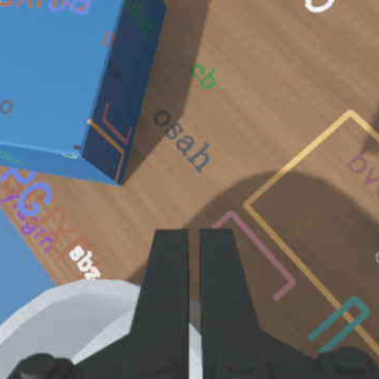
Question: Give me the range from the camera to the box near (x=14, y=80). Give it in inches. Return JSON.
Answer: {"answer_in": 7.4}

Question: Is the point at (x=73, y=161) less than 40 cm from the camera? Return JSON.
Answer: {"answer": true}

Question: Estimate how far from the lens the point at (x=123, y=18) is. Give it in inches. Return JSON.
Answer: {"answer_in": 7.4}

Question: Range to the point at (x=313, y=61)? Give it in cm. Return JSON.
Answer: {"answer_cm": 20.7}

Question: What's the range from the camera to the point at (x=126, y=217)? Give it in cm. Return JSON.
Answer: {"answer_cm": 20.8}

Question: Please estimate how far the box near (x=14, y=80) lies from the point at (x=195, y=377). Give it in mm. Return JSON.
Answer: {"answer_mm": 121}

